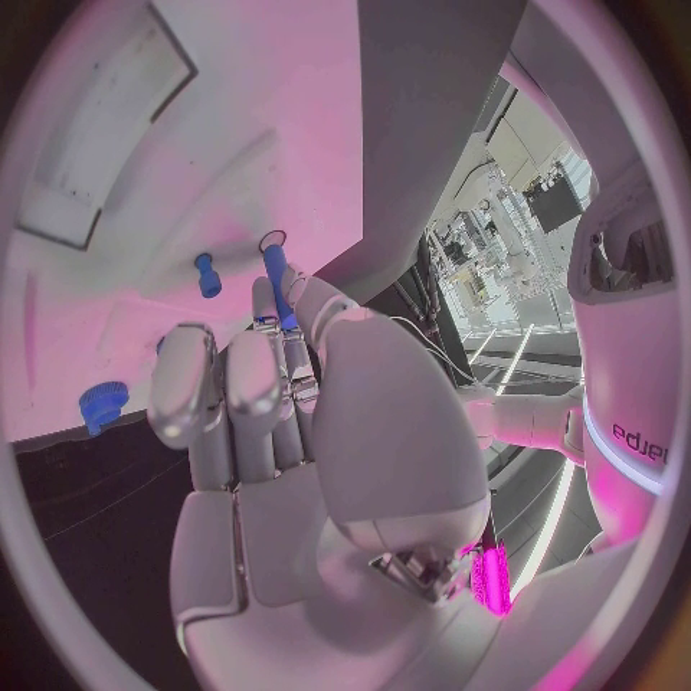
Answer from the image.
Which is at less depth: the short blue pin near <206, 272> or the spot at pixel <485, 255>? the short blue pin near <206, 272>
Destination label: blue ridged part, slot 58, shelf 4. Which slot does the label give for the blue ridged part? The label gives slot 58 for the blue ridged part.
Report the depth value at the spot at pixel <287, 195>. 10 centimeters
Next: the slim blue peg near <275, 281> or the spot at pixel <209, 209>, which is closer to the camera? the spot at pixel <209, 209>
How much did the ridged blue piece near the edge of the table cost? I can't tell its cost from the photo.
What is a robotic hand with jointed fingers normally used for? It is normally used for grasping and handling objects.
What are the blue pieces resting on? The pale work surface.
